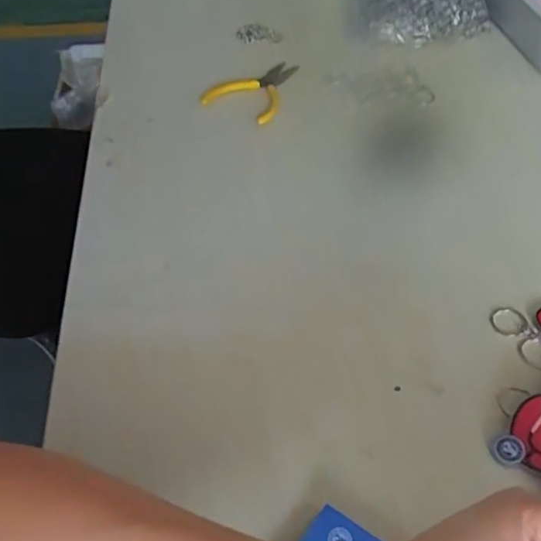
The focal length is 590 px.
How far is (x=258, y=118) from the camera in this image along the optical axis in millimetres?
565

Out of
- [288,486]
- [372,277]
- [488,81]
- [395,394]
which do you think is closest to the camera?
[288,486]

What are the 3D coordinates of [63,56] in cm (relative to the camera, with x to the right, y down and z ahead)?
(-52.6, -54.6, 152.3)

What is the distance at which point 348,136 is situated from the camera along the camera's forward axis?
591 millimetres

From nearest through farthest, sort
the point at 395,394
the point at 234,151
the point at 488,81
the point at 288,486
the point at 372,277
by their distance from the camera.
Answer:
the point at 288,486, the point at 395,394, the point at 372,277, the point at 234,151, the point at 488,81

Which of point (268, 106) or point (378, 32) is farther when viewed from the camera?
point (378, 32)

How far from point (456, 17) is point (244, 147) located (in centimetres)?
29.7

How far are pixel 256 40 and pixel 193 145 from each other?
20.4 cm

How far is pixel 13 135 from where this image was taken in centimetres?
99.7

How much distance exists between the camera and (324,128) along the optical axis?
583 millimetres

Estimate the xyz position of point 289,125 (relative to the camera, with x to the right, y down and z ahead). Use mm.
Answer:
(18, -140, 573)

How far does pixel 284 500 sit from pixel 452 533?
5.39 inches

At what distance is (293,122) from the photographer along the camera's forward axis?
0.576 m

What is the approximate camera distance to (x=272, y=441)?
34.4cm

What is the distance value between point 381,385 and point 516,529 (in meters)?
0.181

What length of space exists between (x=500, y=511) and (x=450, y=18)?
0.589 meters

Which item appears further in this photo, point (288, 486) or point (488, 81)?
point (488, 81)

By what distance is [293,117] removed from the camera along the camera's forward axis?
57.7cm

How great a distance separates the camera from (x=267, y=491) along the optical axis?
32.4 cm

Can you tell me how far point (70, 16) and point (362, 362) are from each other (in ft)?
7.356

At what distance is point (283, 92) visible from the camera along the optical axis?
0.595m

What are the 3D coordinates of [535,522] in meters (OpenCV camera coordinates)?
(0.086, 0.082, 0.191)

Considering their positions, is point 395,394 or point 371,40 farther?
point 371,40
